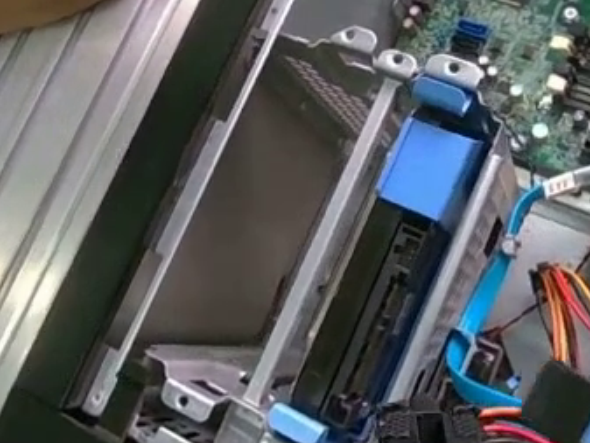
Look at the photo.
I'd like to know which is nearer the camera: the spot at pixel x=231, y=95 or the spot at pixel x=414, y=438.
(A) the spot at pixel x=414, y=438
(B) the spot at pixel x=231, y=95
=> A
Is the disk at x=379, y=302 less than 0.1m from the camera?
(A) No
(B) Yes
=> A
Tell me how far into the scene the spot at pixel x=571, y=295 sits, measured from the camera.
(A) 0.411m
(B) 0.270m
=> B
Depth to the spot at pixel x=310, y=196, please.
(A) 0.172m
(B) 0.355m
=> B
i need the depth for the spot at pixel x=370, y=230
(A) 0.139m
(B) 0.212m
(C) 0.324m
(D) 0.496m
=> B
closer to camera: the spot at pixel x=344, y=408 or the spot at pixel x=477, y=375?
(A) the spot at pixel x=344, y=408
(B) the spot at pixel x=477, y=375
=> A
Straight-line distance, the disk at x=379, y=302 to the spot at pixel x=370, y=230?
=> 0.022m
Could you tell me how far apart the spot at pixel x=231, y=95 and the spot at pixel x=571, y=295 really are?
(A) 0.156m
(B) 0.324m
=> A
